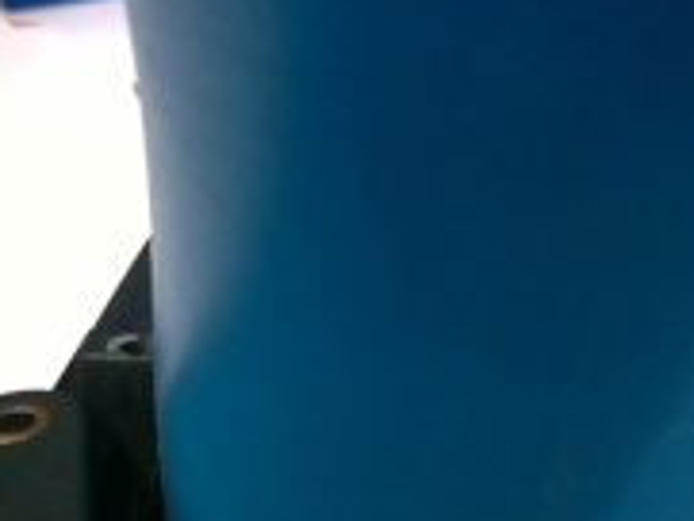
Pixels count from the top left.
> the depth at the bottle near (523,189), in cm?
approximately 4.6 cm
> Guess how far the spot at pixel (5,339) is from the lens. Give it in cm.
approximately 19.9 cm
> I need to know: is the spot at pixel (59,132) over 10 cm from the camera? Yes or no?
yes
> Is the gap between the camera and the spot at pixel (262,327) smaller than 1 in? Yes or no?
no
